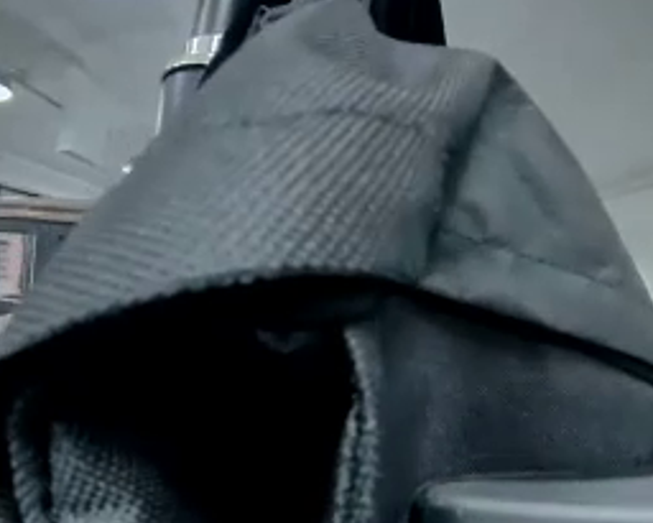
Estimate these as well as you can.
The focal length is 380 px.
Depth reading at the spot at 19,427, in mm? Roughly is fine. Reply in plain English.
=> The depth is 50 millimeters.
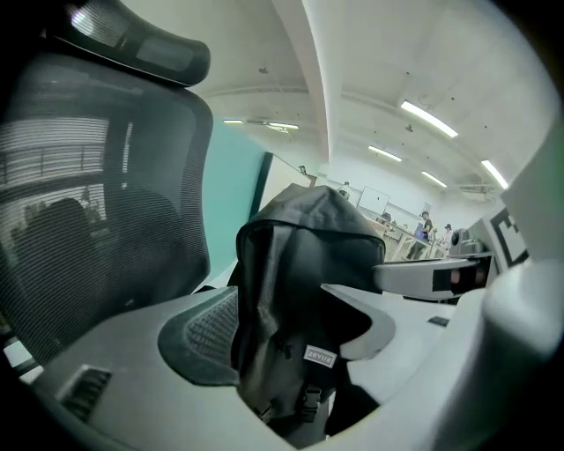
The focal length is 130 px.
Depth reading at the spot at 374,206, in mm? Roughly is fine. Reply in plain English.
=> The depth is 5049 millimeters.
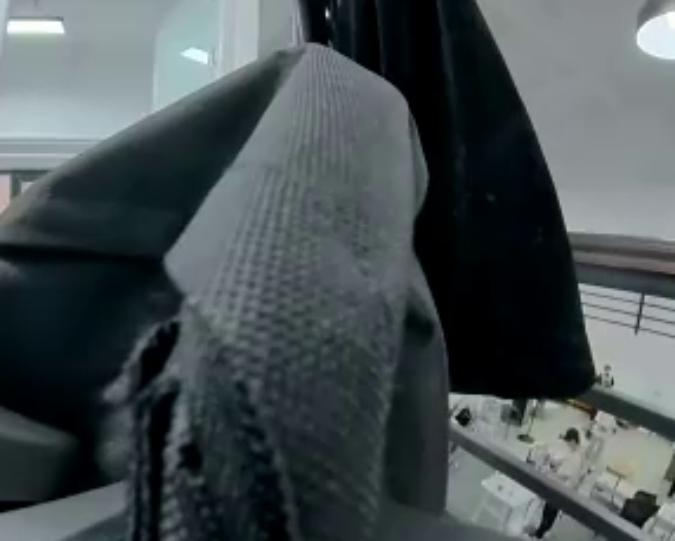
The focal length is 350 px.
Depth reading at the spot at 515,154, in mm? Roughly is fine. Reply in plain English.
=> The depth is 195 millimeters.
